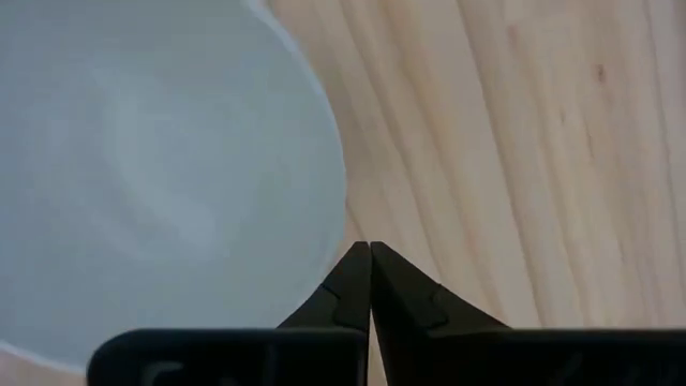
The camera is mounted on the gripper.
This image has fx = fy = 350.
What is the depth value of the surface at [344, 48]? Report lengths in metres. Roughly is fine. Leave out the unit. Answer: 0.18
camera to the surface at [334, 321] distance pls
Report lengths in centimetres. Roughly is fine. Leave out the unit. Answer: 6
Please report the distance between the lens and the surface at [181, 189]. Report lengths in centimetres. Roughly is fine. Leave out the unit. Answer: 20
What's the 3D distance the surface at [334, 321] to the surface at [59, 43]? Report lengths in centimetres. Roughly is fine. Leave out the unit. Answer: 20
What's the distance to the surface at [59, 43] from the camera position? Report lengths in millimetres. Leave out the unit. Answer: 172
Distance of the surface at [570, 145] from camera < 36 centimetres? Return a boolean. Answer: True
